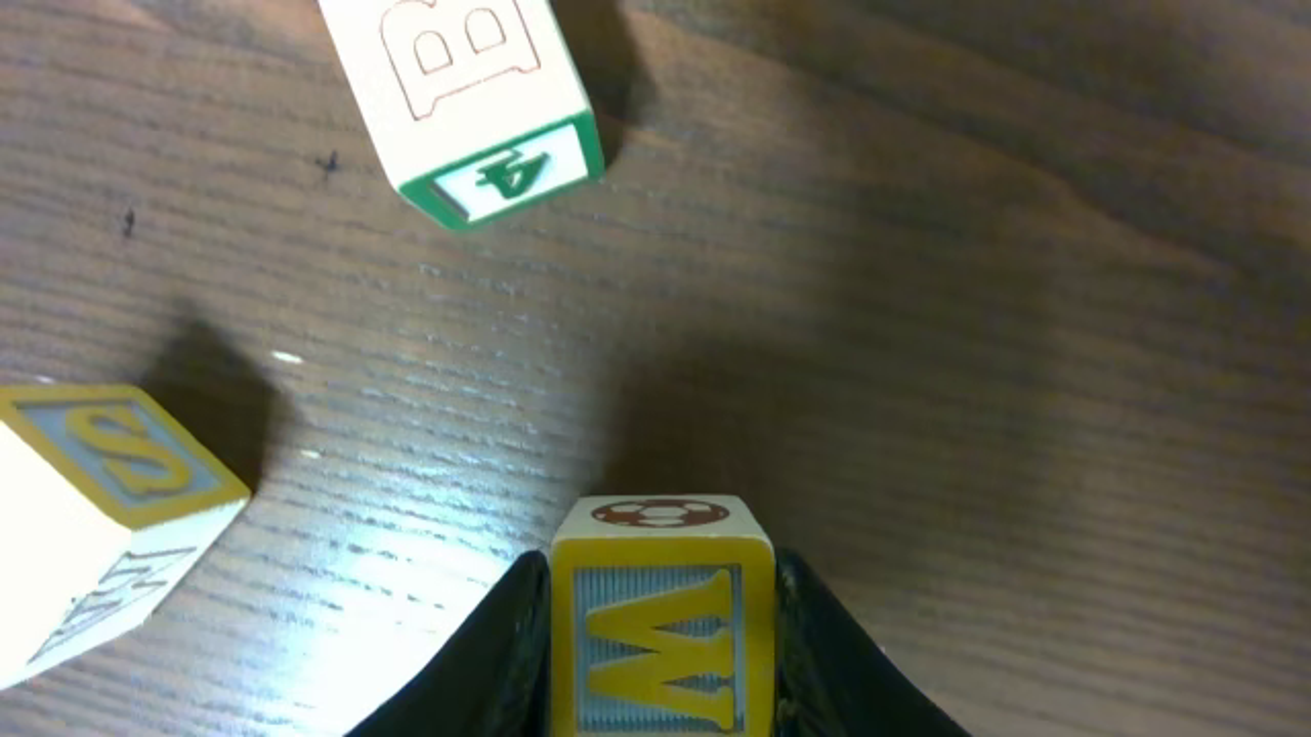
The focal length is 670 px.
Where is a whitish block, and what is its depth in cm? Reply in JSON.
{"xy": [119, 498], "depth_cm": 9.2}
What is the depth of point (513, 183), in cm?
10.5
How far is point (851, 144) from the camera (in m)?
0.119
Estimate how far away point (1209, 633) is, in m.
0.116
